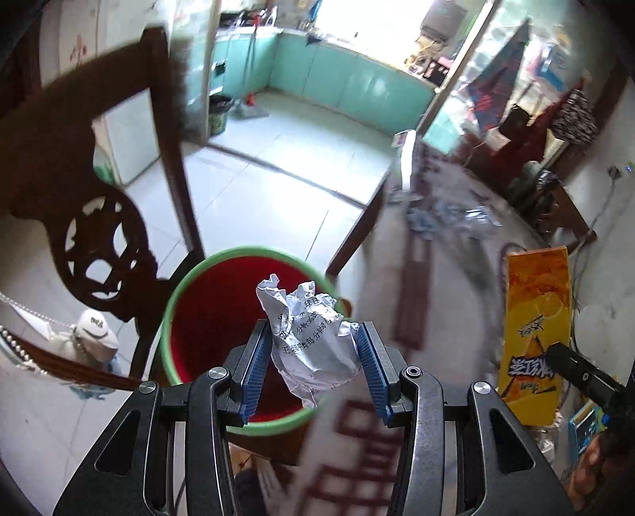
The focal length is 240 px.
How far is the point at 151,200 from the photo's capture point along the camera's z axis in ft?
3.58

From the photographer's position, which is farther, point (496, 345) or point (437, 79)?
point (437, 79)

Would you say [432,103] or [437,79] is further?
[437,79]

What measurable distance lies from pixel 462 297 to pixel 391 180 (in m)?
0.26

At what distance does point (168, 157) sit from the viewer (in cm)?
30.9

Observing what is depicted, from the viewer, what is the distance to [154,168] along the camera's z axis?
3.962ft

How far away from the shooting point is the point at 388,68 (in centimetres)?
170.9

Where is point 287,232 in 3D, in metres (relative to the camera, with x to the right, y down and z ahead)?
(-0.130, -0.140, 1.215)

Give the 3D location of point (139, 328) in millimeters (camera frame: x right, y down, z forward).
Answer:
(-317, 123, 349)

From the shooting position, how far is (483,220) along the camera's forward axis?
1.165 ft

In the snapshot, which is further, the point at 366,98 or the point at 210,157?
the point at 366,98

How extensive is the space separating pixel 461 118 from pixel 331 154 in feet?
3.47

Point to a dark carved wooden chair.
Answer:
[99, 206]

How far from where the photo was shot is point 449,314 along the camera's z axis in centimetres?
27.8

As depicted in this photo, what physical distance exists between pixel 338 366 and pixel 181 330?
0.27 m

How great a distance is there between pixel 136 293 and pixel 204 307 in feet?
0.42

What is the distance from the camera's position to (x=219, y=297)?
1.186ft

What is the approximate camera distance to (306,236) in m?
1.24
